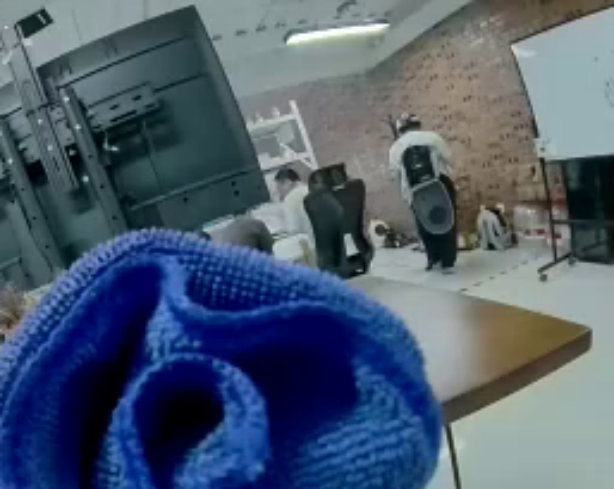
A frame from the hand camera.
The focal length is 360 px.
1. i need the depth for pixel (x=111, y=79)
Measure in m.
1.031 metres
2. From the camera's point of view, which is nearer: pixel (x=328, y=84) or pixel (x=101, y=72)?
pixel (x=101, y=72)
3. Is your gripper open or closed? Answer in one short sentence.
I can't tell, because my gripper's fingers aren't clearly visible in this view.
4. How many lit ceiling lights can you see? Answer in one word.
One
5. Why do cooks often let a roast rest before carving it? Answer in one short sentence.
Resting helps the meat hold on to its juices when it is cut.
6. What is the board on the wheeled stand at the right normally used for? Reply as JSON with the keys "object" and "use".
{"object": "whiteboard", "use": "writing and drawing on with erasable markers"}
7. quick check: pixel (x=373, y=282) or the blue cloth at (x=189, y=461) closer to cam?
the blue cloth at (x=189, y=461)
8. What is the direct line distance between the blue cloth at (x=189, y=461) and pixel (x=328, y=84)? Measure in m.
5.028 metres
